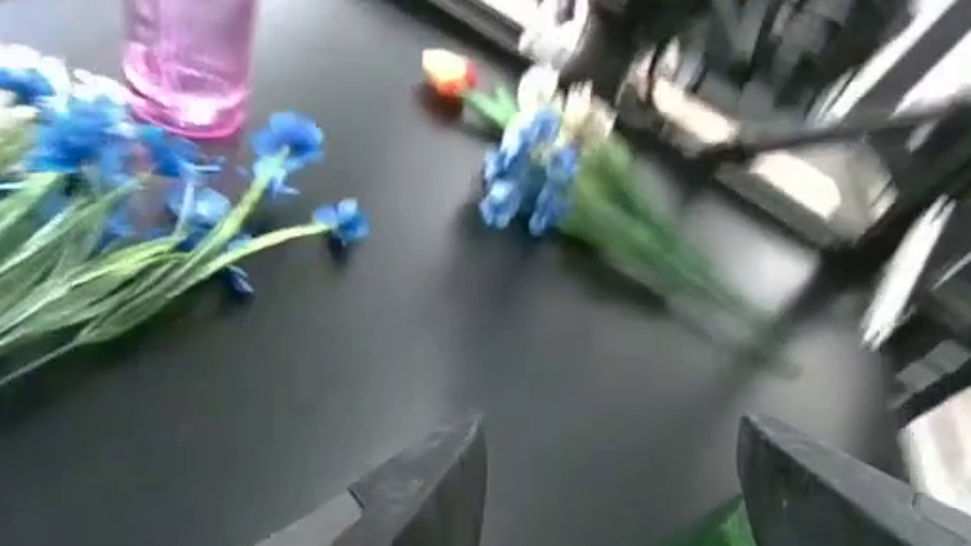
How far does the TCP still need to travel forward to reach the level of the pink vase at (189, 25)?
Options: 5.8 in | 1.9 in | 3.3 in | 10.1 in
10.1 in
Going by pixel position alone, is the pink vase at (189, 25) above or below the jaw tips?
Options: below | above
above
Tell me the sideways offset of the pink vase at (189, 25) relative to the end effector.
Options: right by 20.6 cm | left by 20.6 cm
left by 20.6 cm
